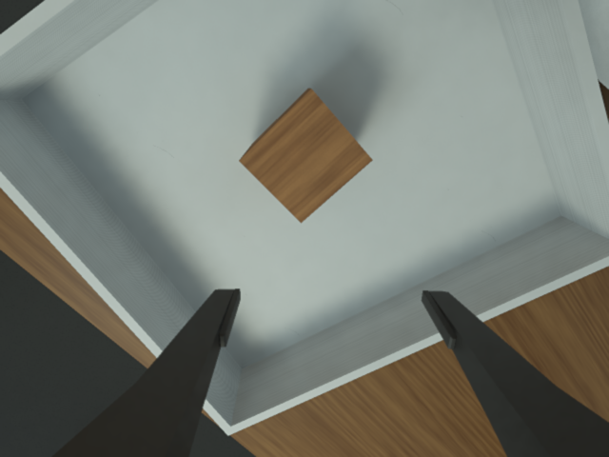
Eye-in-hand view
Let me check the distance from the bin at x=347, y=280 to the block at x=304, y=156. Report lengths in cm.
approx 13.4 cm
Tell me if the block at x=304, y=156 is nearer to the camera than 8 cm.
No.
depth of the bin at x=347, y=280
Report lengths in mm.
Maybe 299 mm.
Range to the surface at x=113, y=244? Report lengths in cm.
The camera is 25.6 cm from the surface at x=113, y=244.
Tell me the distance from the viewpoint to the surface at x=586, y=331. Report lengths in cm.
The surface at x=586, y=331 sits about 32.6 cm away.
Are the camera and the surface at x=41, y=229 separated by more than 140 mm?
Yes.
